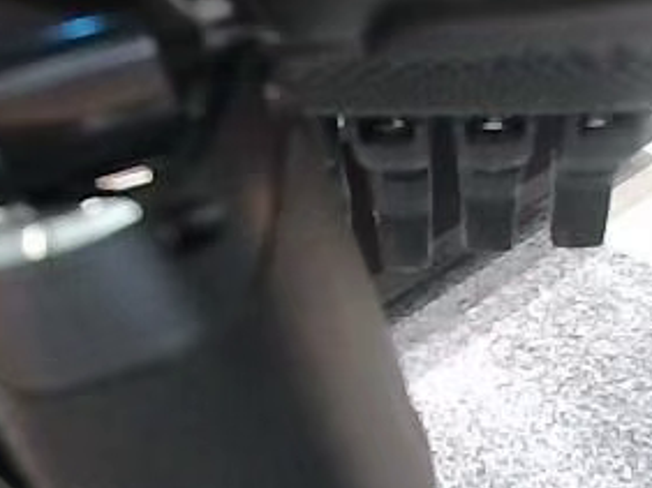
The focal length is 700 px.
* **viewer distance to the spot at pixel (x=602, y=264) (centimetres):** 60
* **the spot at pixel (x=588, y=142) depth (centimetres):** 10
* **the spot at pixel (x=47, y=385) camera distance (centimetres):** 6
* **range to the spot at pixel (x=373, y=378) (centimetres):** 8
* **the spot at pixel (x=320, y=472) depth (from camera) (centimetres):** 7
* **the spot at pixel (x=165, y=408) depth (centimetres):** 7
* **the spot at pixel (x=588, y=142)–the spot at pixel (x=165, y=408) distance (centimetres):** 7
